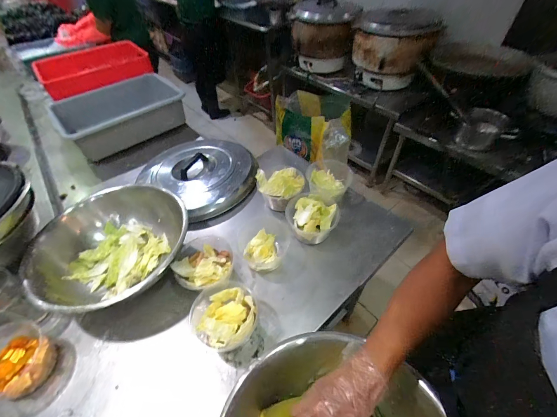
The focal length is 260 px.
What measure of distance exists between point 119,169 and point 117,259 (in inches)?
19.89

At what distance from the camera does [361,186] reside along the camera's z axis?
189.2 cm

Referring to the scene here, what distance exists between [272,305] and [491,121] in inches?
53.98

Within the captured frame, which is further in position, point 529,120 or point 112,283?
point 529,120

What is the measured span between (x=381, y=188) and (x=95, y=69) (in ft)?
5.857

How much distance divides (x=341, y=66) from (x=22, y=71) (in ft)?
5.784

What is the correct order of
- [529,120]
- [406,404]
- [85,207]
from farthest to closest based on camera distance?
[529,120], [85,207], [406,404]

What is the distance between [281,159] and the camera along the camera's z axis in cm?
97.2

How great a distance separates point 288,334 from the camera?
1.937 feet

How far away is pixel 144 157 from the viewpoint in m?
1.041

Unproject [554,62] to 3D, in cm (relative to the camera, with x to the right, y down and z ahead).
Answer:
(117.3, -62.3, 109.0)

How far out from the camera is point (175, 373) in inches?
22.19

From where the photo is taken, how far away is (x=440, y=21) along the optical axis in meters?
1.299

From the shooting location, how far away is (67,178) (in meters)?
0.981

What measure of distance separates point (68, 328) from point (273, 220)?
0.573m

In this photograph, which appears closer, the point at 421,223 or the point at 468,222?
the point at 468,222

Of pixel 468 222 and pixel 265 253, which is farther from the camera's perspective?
pixel 265 253

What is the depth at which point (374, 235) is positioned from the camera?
761 mm

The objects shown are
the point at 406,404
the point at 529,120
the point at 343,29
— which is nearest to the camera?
the point at 406,404

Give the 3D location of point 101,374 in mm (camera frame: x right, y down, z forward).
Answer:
(-379, 356, 548)

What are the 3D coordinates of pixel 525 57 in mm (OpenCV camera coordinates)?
(1052, -645, 1091)

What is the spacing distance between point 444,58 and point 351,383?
4.837ft

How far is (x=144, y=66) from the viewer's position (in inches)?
49.71
